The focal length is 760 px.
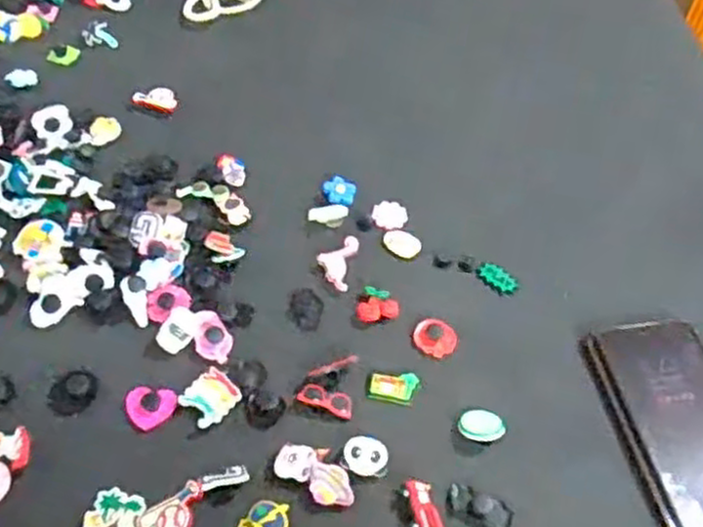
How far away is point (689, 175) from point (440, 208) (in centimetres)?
20.1

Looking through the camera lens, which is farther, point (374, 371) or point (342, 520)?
point (374, 371)

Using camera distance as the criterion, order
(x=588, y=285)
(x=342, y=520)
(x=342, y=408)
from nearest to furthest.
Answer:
1. (x=342, y=520)
2. (x=342, y=408)
3. (x=588, y=285)

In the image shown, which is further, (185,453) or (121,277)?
(121,277)

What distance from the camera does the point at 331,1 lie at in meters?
0.713

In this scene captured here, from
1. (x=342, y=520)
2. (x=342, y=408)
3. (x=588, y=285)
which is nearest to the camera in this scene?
(x=342, y=520)

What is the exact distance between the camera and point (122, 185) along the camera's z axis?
541mm

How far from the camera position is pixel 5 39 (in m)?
0.643

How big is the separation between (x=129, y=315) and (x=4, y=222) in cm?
11.9

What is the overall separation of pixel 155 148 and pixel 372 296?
0.212 m

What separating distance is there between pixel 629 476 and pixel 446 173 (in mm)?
260

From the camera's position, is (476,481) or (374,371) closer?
(476,481)

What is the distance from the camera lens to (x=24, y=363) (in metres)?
0.453

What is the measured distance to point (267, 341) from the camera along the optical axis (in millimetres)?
473

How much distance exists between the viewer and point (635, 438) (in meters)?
0.438

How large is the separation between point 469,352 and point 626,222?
175mm

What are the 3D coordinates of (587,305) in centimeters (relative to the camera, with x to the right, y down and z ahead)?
(15.6, 2.8, 50.0)

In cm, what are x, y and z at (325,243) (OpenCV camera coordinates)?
(-1.8, -1.4, 52.5)

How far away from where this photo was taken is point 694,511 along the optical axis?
41.0 centimetres

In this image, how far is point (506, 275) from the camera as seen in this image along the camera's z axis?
513mm

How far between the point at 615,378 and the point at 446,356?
0.338ft

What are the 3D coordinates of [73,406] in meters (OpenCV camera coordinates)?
(-0.159, 0.082, 0.438)

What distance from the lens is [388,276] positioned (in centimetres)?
50.9
